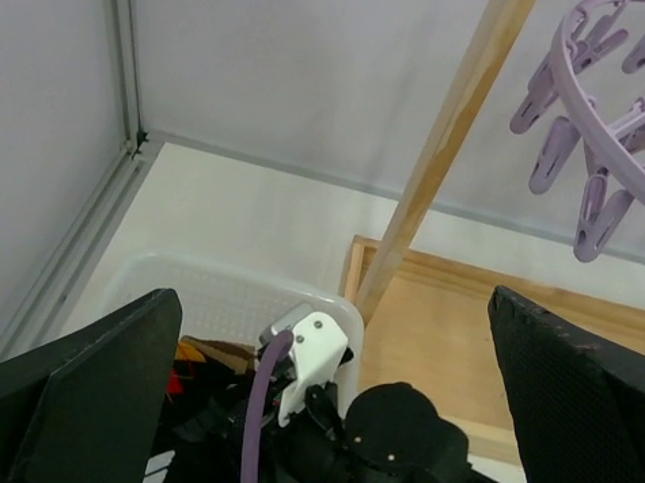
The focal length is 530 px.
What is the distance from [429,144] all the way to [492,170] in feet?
1.315

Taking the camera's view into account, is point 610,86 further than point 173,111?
No

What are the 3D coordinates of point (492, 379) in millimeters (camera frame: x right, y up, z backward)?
(211, -171, -659)

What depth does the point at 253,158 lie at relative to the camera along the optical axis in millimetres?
848

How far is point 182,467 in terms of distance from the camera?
17.94 inches

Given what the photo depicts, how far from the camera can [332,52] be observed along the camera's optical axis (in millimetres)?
702

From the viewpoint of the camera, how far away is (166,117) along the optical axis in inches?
32.61

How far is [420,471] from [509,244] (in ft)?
1.984

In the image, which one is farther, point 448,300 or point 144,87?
point 144,87

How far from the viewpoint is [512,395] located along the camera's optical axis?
0.424 feet

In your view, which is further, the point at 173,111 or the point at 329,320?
the point at 173,111

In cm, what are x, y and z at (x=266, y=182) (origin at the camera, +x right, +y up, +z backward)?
(-8.5, 9.1, -81.3)

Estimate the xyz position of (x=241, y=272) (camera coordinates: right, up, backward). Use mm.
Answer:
(-88, -33, -577)

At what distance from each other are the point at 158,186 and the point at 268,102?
20.2cm

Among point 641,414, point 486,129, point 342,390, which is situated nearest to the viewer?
point 641,414

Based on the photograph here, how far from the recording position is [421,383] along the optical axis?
2.112ft

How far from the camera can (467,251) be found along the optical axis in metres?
0.804

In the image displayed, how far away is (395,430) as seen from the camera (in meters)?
0.309

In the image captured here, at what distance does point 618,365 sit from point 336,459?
0.302 meters

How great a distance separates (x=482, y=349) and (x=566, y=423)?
24.59 inches

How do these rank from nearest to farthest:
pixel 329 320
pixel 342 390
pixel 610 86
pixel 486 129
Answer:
pixel 329 320
pixel 342 390
pixel 610 86
pixel 486 129

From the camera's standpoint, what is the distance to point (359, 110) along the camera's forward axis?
0.764 m

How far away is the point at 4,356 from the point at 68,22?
38.8cm
